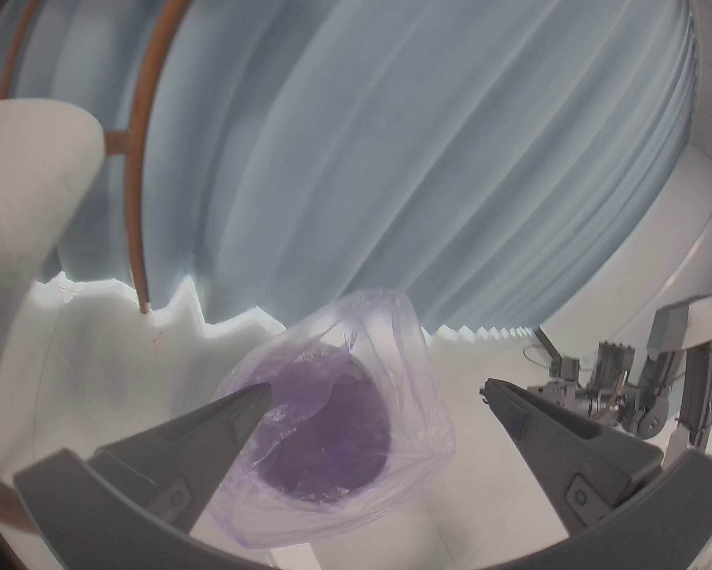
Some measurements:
Question: Give me the depth of the spot at 523,283. Roughly is fine.
Answer: Approx. 854 millimetres

Question: closest to cam between the spot at 339,174 and the spot at 496,231?
Answer: The spot at 339,174

Question: Is the spot at 436,226 more distant from the camera than 900 millimetres?
Answer: No

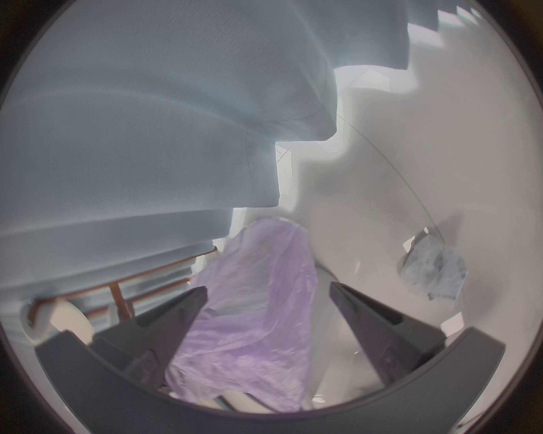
Question: Give me the depth of the spot at 399,228. Roughly is fine.
Answer: Approx. 205 millimetres

Question: closest to cam between the spot at 381,262 and the spot at 207,111?
Answer: The spot at 207,111

Question: Is the spot at 178,141 more distant from the camera than 100 millimetres?
Answer: Yes

